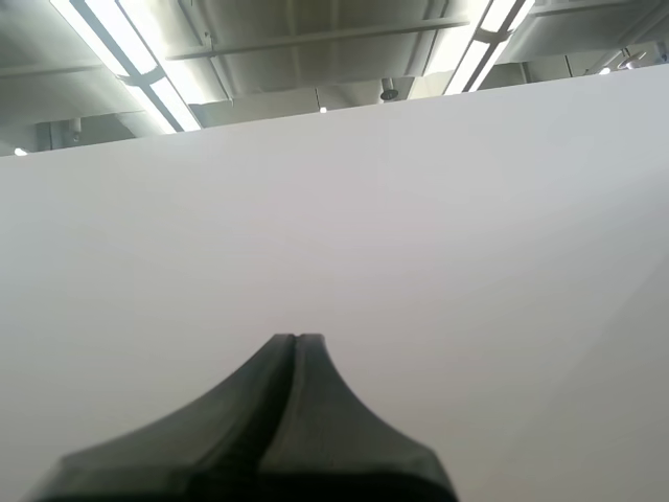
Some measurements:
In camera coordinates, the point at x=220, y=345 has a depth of 57 cm.
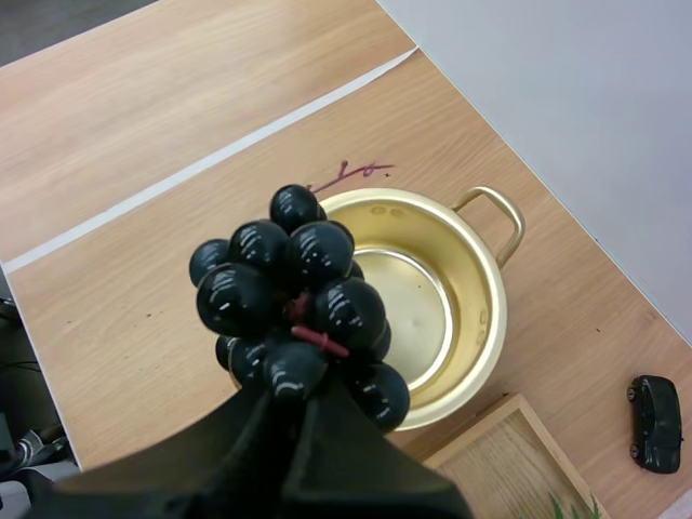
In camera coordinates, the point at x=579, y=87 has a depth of 37 cm.
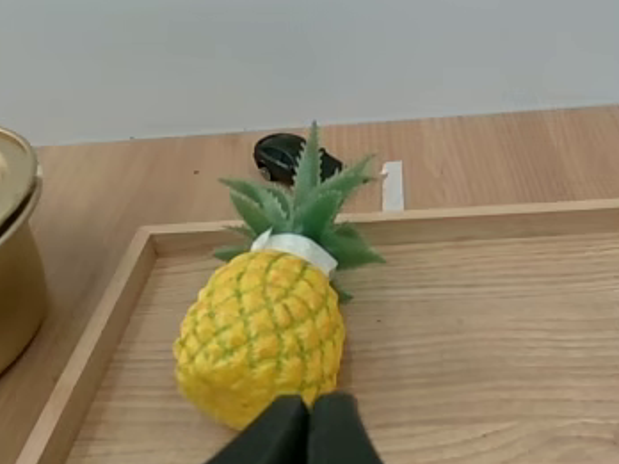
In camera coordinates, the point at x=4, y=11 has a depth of 47 cm.
